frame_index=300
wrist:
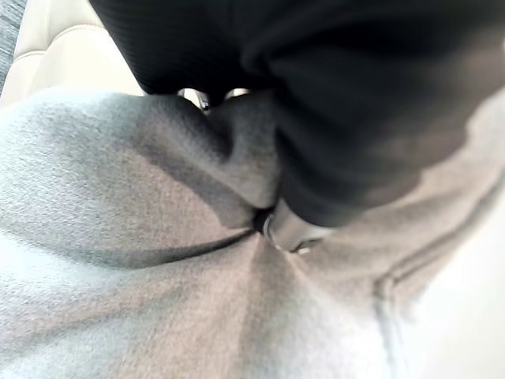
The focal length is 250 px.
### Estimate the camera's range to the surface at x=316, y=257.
Approximately 11.7 centimetres.

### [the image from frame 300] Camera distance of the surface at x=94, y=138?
Approximately 7.6 centimetres.

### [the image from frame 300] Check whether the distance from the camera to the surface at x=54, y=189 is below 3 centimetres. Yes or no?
No.

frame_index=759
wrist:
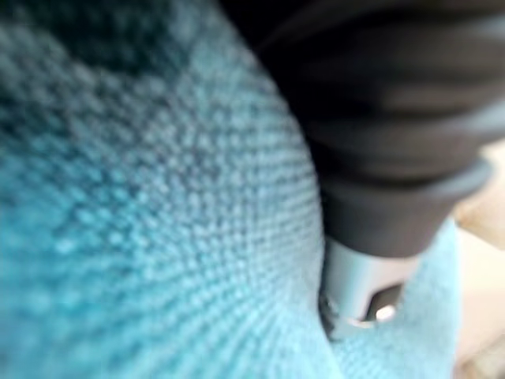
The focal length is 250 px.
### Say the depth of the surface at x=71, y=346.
Approximately 3.3 centimetres.

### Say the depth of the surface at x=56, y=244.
Approximately 3.5 centimetres.

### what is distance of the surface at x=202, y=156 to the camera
Approximately 4.4 centimetres.

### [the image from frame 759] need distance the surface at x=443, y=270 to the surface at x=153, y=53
Approximately 12.3 centimetres.

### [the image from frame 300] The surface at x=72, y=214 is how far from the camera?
Approximately 7.6 centimetres.

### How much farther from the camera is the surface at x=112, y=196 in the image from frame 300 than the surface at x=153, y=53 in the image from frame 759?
4.1 centimetres.

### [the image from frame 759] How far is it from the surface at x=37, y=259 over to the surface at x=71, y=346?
Approximately 1.3 centimetres.

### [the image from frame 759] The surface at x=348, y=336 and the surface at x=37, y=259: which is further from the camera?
The surface at x=348, y=336.

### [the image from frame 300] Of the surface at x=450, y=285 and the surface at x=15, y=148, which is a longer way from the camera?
The surface at x=450, y=285.

